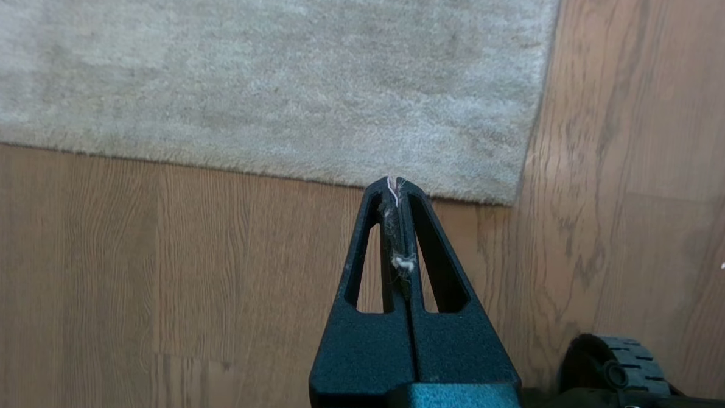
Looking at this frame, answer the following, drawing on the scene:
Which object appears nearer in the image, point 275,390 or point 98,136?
point 98,136

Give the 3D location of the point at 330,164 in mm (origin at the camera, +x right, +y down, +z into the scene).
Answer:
(-43, -52, 534)

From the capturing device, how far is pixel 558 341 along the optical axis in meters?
0.578

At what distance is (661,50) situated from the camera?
0.527m

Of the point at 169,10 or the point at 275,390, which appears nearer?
the point at 169,10

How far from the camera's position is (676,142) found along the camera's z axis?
54.2cm

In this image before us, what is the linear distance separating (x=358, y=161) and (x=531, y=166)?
23.9cm

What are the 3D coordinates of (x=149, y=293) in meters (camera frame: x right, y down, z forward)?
(-0.313, 0.131, 0.571)

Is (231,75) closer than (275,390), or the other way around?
(231,75)

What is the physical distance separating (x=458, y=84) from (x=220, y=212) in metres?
0.369

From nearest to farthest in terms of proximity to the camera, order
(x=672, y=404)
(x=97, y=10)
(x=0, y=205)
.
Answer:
(x=672, y=404) < (x=97, y=10) < (x=0, y=205)

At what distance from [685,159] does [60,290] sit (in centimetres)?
91.7

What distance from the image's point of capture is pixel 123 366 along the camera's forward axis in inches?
23.13

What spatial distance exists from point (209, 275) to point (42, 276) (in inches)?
10.07

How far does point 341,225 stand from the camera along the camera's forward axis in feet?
1.826

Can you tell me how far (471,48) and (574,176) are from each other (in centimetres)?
22.6

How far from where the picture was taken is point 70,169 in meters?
0.551

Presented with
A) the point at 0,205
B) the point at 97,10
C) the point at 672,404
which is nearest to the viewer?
the point at 672,404

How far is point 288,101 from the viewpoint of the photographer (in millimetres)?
526

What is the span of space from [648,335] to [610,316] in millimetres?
66

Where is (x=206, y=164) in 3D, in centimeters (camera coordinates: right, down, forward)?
(-21.4, -5.3, 53.8)

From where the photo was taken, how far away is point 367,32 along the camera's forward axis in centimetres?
51.6

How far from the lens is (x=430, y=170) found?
52.5 cm
